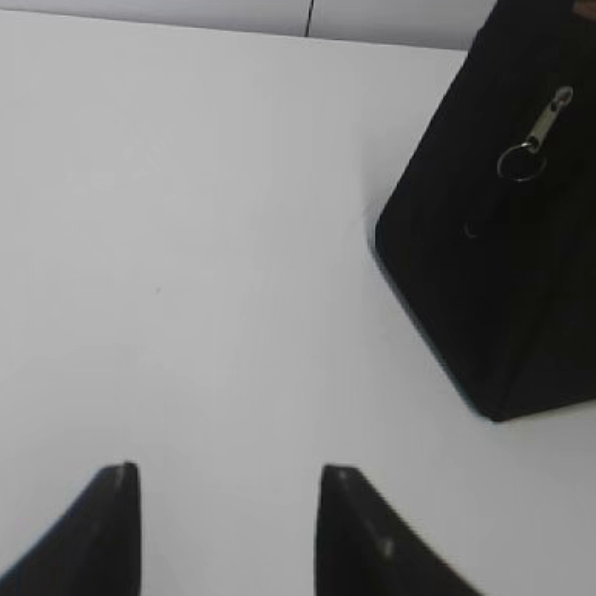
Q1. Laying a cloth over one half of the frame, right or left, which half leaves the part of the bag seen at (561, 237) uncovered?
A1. left

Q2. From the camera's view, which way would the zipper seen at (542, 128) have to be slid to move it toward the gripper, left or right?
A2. left

